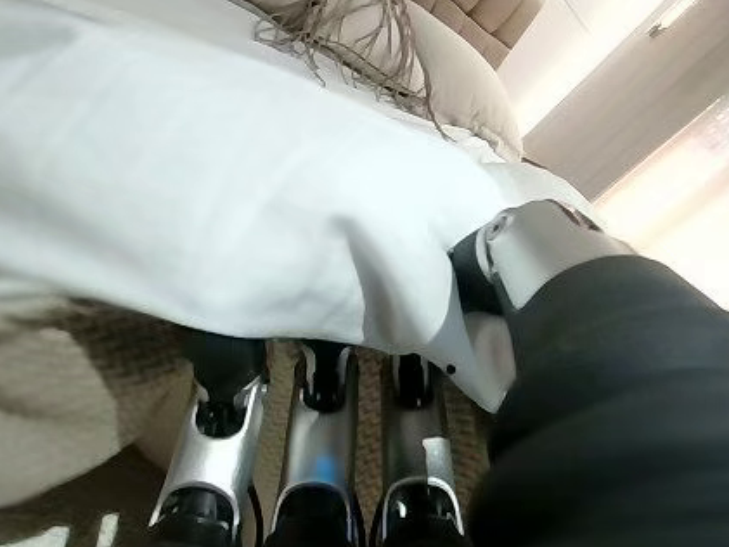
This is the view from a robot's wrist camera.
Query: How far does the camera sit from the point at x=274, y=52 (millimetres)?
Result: That's 939 millimeters.
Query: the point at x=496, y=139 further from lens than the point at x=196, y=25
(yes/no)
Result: yes
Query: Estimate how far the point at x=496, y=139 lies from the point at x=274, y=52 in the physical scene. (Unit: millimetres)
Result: Around 960 millimeters.
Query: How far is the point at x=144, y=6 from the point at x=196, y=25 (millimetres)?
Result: Best guess: 85 millimeters.
